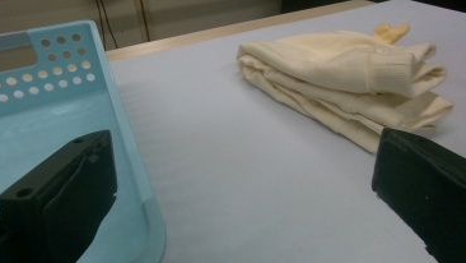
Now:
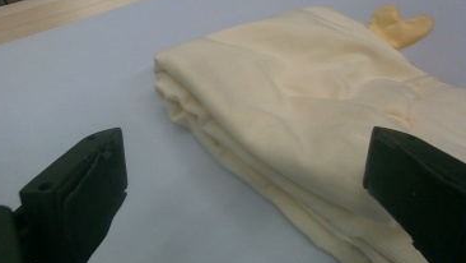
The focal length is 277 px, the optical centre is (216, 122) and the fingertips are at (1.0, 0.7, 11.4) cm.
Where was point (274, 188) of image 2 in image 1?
[308, 102]
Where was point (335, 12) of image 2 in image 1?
[349, 30]
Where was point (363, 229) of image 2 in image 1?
[358, 103]
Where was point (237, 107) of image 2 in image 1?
[287, 58]
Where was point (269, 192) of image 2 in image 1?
[305, 106]
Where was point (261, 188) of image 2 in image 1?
[301, 106]
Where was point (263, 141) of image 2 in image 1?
[300, 66]
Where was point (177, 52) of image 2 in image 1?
[253, 41]
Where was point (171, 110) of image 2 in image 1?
[247, 73]
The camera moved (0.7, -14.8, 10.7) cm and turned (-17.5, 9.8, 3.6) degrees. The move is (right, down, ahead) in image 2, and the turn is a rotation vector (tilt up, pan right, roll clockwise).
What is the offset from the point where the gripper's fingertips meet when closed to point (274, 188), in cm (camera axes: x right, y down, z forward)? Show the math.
Match in image 1: (308, 102)
Lens distortion: small
Without the rotation = (308, 102) rotated by (17.5, -9.8, -3.6) degrees = (258, 10)
Disparity in y = 10 - 188 = -178 px
Pixels from centre = 10 - 122 = -112 px
Depth = (focal length · move down - pixels from centre · move ahead) / disparity = (277 · (-14.8) - (-112) · 10.7) / (-178) = (-4099.6 - (-1198.4)) / (-178) = -2901.2 / (-178) = 16.3 cm
Right of the camera = (x - centre x) · depth / focal length = (274 - 216) · 16.3 / 277 = 3.4 cm
Down from the camera = (y - centre y) · depth / focal length = (188 - 122) · 16.3 / 277 = 3.9 cm
Offset = (right, down, depth) - fingertips = (3.4, 3.9, 16.3) - (1.0, 0.7, 11.4) = (2.4, 3.2, 4.9) cm
Is that point where the fingertips would close? no
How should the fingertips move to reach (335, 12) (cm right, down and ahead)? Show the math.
Match in image 1: (349, 30)
Lens distortion: small
Without the rotation = (349, 30) rotated by (17.5, -9.8, -3.6) degrees = (302, -76)
Disparity in y = -76 - 12 = -88 px
Pixels from centre = -76 - 122 = -198 px
Depth = (focal length · move down - pixels from centre · move ahead) / disparity = (277 · (-14.8) - (-198) · 10.7) / (-88) = (-4099.6 - (-2118.6)) / (-88) = -1981 / (-88) = 22.5 cm
Right of the camera = (x - centre x) · depth / focal length = (335 - 216) · 22.5 / 277 = 9.7 cm
Down from the camera = (y - centre y) · depth / focal length = (12 - 122) · 22.5 / 277 = -8.9 cm
Offset = (right, down, depth) - fingertips = (9.7, -8.9, 22.5) - (1.0, 0.7, 11.4) = (8.7, -9.6, 11.1) cm
Is that point where the fingertips would close? no
